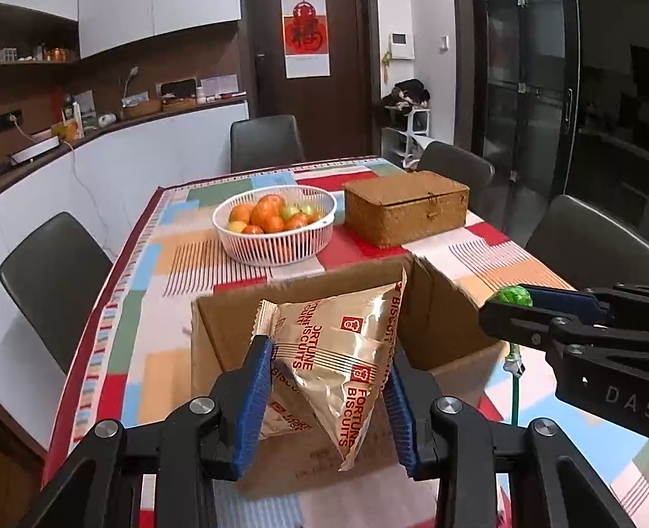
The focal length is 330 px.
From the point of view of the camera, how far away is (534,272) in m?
0.538

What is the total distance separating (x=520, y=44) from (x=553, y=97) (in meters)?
0.356

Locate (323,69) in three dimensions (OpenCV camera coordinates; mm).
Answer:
(-4, -1436, 2150)

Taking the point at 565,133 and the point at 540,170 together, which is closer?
the point at 565,133

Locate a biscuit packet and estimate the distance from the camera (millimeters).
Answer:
(334,368), 104 millimeters

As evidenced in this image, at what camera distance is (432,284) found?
320 millimetres

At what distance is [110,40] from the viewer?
127.1 cm

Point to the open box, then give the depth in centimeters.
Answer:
[442,319], 31.3 centimeters

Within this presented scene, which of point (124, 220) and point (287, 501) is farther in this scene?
point (124, 220)

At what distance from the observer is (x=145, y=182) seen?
1787 millimetres

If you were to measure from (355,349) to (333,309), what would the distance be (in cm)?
2.0

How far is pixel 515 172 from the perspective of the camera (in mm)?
1573

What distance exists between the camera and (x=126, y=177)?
173.2cm

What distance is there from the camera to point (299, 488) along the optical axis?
257 millimetres

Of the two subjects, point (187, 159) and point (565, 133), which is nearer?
point (565, 133)

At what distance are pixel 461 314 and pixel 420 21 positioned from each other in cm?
241.0

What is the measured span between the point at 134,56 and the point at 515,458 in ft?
7.950

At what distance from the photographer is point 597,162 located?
6.988 ft

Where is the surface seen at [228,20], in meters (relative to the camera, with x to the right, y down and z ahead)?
(-0.540, -1.367, 1.432)
